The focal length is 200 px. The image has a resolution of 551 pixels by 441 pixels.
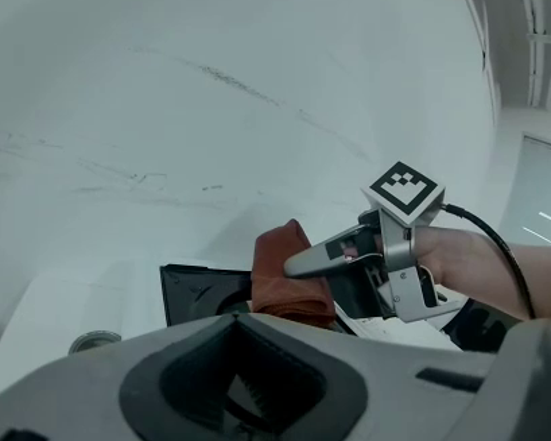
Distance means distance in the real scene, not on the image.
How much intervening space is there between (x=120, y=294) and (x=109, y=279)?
26 millimetres

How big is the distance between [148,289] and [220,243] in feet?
0.44

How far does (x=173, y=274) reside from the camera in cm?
20.5

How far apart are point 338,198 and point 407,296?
0.791 feet

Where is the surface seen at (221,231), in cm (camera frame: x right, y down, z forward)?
(-7.6, 1.6, 28.2)

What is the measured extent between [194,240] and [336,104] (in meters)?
0.30

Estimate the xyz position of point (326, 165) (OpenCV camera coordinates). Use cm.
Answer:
(8.8, -9.2, 34.1)

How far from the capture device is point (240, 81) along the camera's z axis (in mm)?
214

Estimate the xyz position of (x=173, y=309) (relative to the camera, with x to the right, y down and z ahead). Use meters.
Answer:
(-0.090, 0.082, 0.160)

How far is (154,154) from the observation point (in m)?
0.20

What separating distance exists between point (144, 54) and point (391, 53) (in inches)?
17.57

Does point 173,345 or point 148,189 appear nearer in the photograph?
point 173,345

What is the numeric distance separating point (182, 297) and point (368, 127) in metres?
0.41

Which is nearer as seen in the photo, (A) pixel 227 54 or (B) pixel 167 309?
(B) pixel 167 309

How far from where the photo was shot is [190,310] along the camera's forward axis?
0.17 meters

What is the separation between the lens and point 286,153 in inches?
11.38

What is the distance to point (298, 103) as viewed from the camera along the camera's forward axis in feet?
0.88

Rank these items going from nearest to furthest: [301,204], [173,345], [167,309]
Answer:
[173,345] < [167,309] < [301,204]

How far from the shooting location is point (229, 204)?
0.27 m

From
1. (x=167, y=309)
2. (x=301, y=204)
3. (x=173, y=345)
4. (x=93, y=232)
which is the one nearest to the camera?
(x=173, y=345)

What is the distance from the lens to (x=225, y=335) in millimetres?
87

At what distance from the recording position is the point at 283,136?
0.905 ft
